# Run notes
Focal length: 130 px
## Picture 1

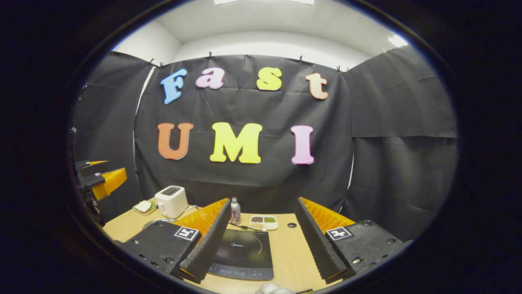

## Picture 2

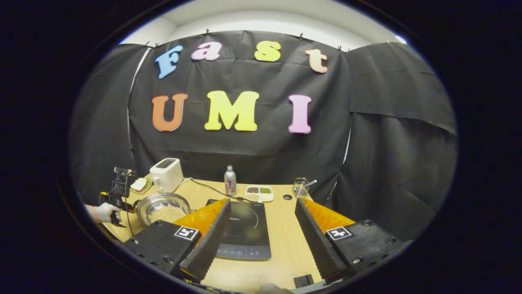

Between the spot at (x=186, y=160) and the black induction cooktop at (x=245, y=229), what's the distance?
0.729 metres

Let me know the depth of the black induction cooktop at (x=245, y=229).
0.406 metres

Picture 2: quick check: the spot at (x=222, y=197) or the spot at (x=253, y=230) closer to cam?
the spot at (x=253, y=230)

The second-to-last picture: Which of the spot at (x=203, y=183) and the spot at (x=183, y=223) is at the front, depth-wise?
the spot at (x=183, y=223)

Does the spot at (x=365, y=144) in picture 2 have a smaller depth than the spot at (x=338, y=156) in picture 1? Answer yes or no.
yes

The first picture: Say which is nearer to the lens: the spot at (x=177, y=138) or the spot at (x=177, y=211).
the spot at (x=177, y=211)

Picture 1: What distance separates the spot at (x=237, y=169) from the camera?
0.885 metres

